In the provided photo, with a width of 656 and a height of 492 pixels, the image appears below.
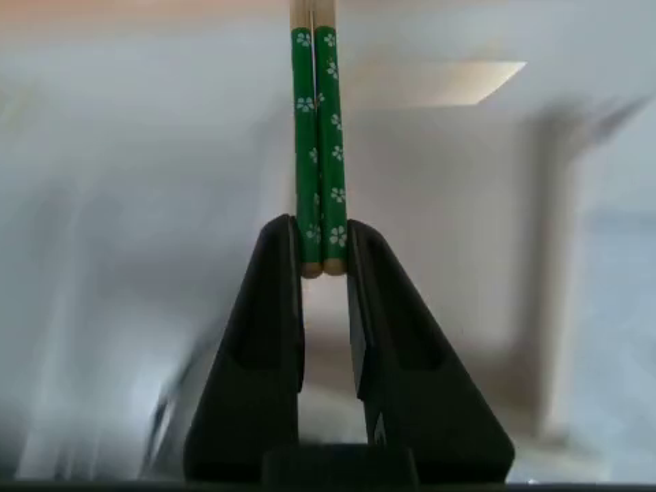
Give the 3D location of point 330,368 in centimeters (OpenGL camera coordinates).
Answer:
(0.0, -18.5, -68.0)

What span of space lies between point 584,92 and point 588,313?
2.113 ft

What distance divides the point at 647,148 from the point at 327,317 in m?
0.46

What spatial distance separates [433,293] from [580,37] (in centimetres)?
38.4

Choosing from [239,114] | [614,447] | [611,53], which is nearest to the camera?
[611,53]

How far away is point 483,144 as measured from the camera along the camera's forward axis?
656 mm

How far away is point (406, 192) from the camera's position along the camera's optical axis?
2.274 ft

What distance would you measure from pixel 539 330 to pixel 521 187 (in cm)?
19.5

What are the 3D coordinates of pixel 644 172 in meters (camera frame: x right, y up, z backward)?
(0.427, 0.099, -0.648)

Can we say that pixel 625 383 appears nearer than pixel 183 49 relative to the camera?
No

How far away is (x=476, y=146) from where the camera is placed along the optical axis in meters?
0.66

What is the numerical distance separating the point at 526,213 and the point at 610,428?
1.818 feet

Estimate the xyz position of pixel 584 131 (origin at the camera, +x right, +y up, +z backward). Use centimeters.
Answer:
(28.4, 12.7, -52.6)

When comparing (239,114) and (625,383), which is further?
(625,383)

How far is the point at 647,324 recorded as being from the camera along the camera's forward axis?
3.018 feet

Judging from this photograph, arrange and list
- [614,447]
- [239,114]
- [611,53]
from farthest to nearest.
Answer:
[614,447] → [239,114] → [611,53]

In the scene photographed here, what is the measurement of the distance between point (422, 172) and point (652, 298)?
570 mm

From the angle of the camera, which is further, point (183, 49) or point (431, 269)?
point (431, 269)

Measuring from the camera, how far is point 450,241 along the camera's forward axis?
66.7 centimetres

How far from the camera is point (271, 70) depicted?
17.20 inches

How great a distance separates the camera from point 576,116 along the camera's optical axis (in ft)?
1.61

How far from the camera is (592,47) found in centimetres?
36.1

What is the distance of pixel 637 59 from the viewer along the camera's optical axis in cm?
37.5
